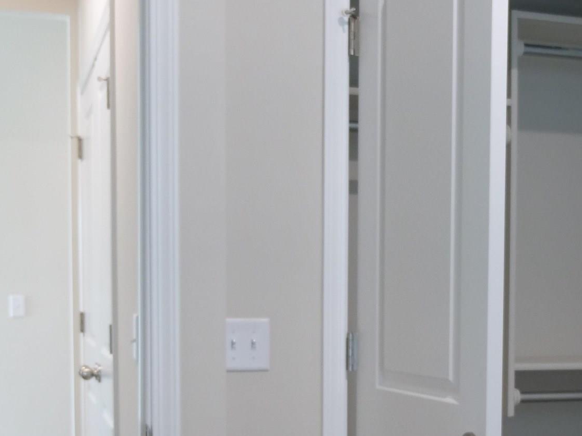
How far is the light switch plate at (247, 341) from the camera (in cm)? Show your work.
Endpoints: (247, 318), (247, 371)
True span: about 12.2 cm
Span in pixels = 371 - 318 = 53 px
Focal length: about 1110 px
Distance from the camera = focal length * true span / span in pixels = 1110 * 12.2 / 53 = 255.5 cm
